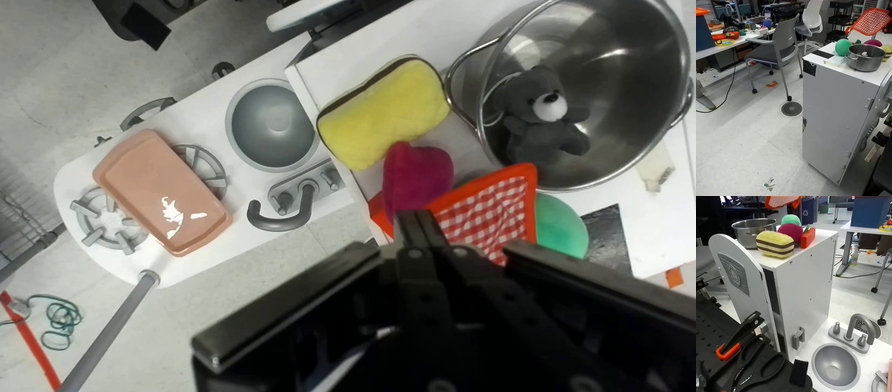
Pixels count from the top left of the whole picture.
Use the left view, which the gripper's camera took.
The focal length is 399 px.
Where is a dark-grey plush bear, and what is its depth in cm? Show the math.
Location: (543, 117)
Endpoints: (531, 68), (554, 157)
Apparent size = √((554 - 531)² + (157 - 68)²) = 92 px
Physical size ≈ 6.2 cm
Distance = focal length · physical size / apparent size = 399 · 6.2 / 92 = 26.9 cm
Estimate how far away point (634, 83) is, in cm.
25.3
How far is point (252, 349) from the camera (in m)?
0.083
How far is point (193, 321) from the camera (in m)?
1.493
